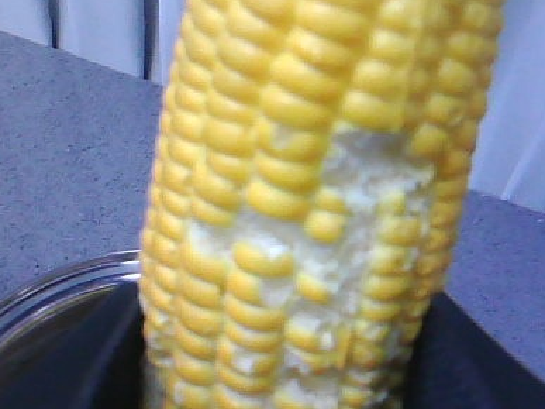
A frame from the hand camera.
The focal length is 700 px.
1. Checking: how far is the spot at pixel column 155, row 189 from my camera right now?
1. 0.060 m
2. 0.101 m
2.
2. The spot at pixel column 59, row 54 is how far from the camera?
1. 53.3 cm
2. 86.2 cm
2.
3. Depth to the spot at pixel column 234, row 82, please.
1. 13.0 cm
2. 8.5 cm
2.
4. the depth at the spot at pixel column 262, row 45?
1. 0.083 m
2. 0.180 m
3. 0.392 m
1.
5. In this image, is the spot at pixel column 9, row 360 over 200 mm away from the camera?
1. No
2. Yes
2.
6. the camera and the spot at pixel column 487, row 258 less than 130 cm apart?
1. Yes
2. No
1.
